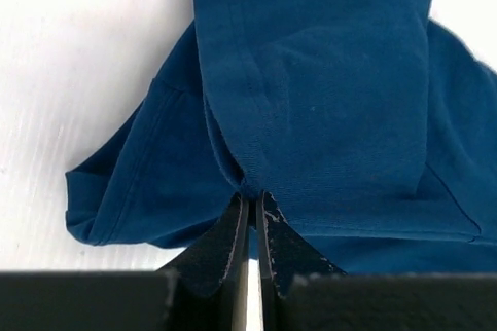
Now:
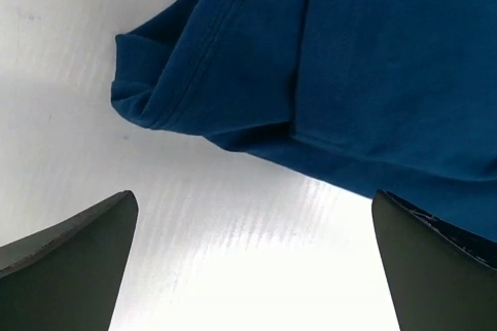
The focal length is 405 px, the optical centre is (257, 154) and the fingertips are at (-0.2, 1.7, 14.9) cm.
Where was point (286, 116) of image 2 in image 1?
[204, 218]
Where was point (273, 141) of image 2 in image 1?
[198, 238]
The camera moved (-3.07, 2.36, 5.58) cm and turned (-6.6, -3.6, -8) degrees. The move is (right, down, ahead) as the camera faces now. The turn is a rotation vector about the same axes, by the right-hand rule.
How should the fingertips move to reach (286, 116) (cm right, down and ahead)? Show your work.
Match in image 1: (204, 218)
Lens distortion: small
Corrected for the turn = (204, 218) rotated by (6.6, 3.6, 8) degrees = (225, 165)
Shift in x = 225 − 286 = -61 px
Pixels from centre = 225 − 257 = -32 px
Depth = (focal length × move right − pixels from centre × move ahead) ÷ shift = (405 × (-3.07) − (-32) × 5.58) ÷ (-61) = (-1243.35 − (-178.56)) ÷ (-61) = -1064.79 ÷ (-61) = 17.5 cm
Right of the camera = (x − centre x) × depth ÷ focal length = (286 − 257) × 17.5 ÷ 405 = 1.3 cm
Down from the camera = (y − centre y) × depth ÷ focal length = (116 − 154) × 17.5 ÷ 405 = -1.6 cm
Offset = (right, down, depth) − fingertips = (1.3, -1.6, 17.5) − (-0.2, 1.7, 14.9) = (1.5, -3.3, 2.6) cm
Between the fingers? no
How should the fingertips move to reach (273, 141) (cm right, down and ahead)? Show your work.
Match in image 1: (198, 238)
Lens distortion: small
Corrected for the turn = (198, 238) rotated by (6.6, 3.6, 8) degrees = (217, 183)
Shift in x = 217 − 273 = -56 px
Pixels from centre = 217 − 257 = -40 px
Depth = (focal length × move right − pixels from centre × move ahead) ÷ shift = (405 × (-3.07) − (-40) × 5.58) ÷ (-56) = (-1243.35 − (-223.2)) ÷ (-56) = -1020.15 ÷ (-56) = 18.2 cm
Right of the camera = (x − centre x) × depth ÷ focal length = (273 − 257) × 18.2 ÷ 405 = 0.7 cm
Down from the camera = (y − centre y) × depth ÷ focal length = (141 − 154) × 18.2 ÷ 405 = -0.6 cm
Offset = (right, down, depth) − fingertips = (0.7, -0.6, 18.2) − (-0.2, 1.7, 14.9) = (0.9, -2.3, 3.3) cm
Between the fingers? no
